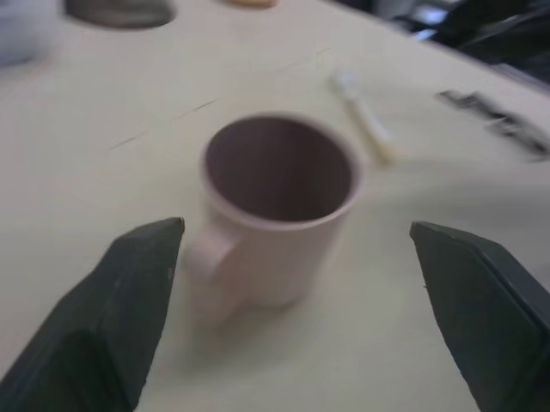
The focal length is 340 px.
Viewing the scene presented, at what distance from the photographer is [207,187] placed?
159 mm

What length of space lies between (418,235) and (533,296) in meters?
0.037

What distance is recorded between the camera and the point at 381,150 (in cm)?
34.3

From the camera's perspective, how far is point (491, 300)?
6.7 cm

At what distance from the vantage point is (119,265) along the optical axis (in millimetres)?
67

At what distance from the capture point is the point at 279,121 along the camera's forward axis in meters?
0.194

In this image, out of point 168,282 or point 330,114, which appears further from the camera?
point 330,114

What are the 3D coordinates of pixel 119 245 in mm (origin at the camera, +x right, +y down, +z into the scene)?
(-34, 8, 74)

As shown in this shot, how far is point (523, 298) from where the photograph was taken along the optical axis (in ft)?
0.201

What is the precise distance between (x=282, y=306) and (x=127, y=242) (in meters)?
0.153

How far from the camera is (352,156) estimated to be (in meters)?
0.180

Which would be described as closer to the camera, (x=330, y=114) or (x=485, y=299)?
(x=485, y=299)

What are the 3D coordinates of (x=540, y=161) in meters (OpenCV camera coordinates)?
(0.300, -0.052, 0.377)

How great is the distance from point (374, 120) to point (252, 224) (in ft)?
0.932

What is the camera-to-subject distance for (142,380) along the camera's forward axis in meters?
0.071

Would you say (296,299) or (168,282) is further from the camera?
(296,299)

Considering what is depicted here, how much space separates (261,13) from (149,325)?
603 millimetres
